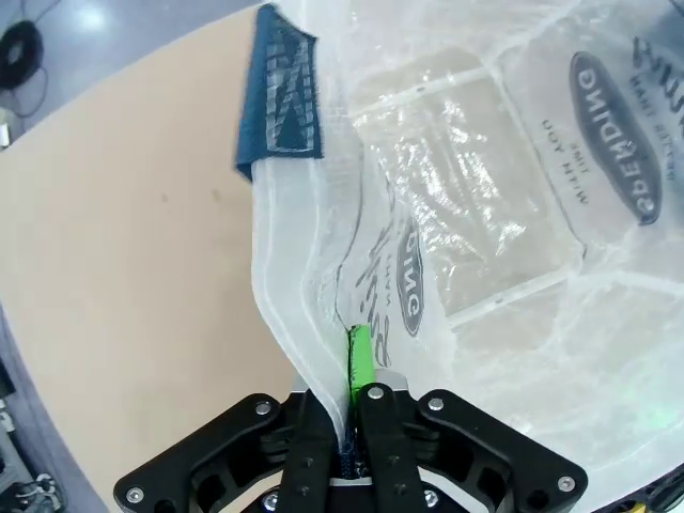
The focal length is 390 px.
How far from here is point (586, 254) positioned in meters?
0.345

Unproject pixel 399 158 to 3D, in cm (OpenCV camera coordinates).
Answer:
(5.5, -9.8, 35.9)

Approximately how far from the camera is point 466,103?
1.169ft

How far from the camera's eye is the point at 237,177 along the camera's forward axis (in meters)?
0.377

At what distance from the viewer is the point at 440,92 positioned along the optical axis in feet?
1.173

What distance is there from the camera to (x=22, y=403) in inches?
53.34

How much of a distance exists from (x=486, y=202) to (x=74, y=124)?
0.479m

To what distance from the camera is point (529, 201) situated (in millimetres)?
356

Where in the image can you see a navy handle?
(280, 96)

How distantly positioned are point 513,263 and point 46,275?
544 mm

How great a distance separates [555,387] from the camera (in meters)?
0.327

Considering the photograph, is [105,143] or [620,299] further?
[105,143]

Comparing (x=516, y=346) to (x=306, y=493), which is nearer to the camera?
(x=306, y=493)

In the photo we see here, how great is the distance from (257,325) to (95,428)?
0.286 metres

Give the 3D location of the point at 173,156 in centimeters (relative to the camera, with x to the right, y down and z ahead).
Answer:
(-17.8, -11.1, 37.5)

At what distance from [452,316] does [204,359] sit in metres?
0.264

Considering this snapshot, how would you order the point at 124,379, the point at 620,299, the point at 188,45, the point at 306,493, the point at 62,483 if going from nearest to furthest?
the point at 306,493 < the point at 620,299 < the point at 188,45 < the point at 124,379 < the point at 62,483

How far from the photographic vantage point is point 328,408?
10.2 cm
